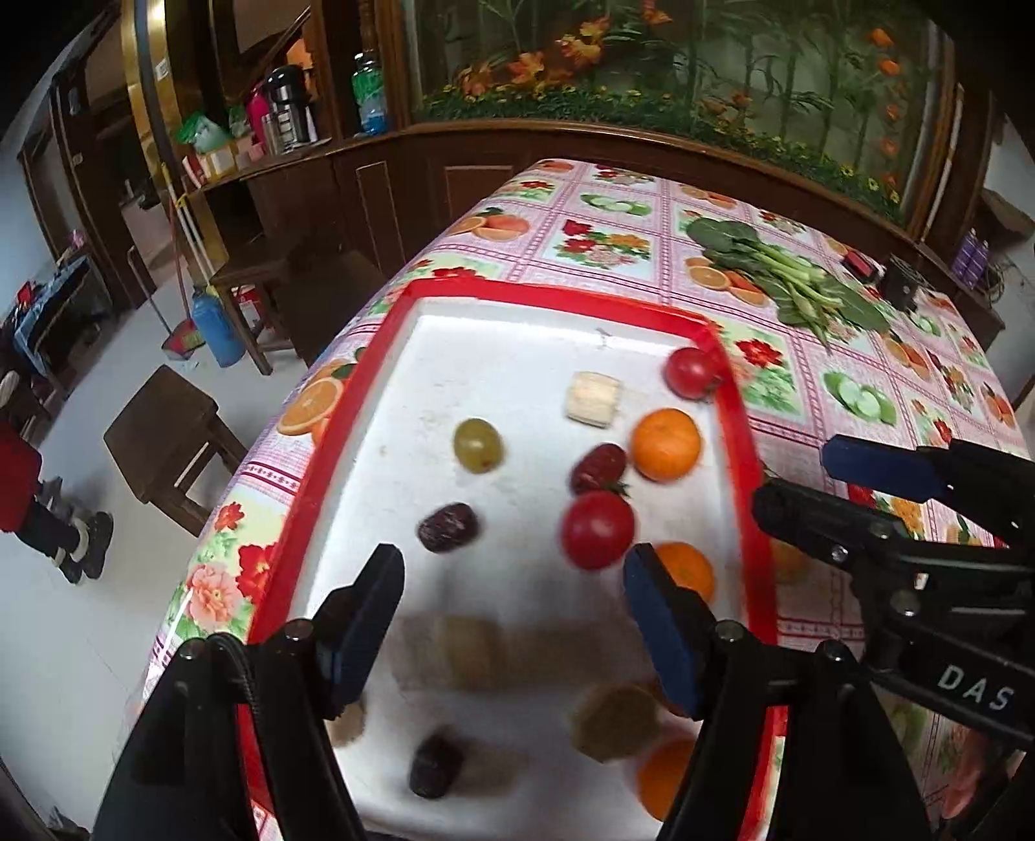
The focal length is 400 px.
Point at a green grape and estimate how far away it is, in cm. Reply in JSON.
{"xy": [477, 444], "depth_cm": 17.8}
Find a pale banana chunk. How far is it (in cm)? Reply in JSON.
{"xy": [592, 398], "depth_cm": 19.1}
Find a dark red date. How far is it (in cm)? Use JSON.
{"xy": [597, 468], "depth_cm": 17.3}
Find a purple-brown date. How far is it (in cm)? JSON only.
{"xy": [448, 526], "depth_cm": 15.9}
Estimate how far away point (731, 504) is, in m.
0.176
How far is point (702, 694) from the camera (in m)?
0.061
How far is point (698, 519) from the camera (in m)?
0.178
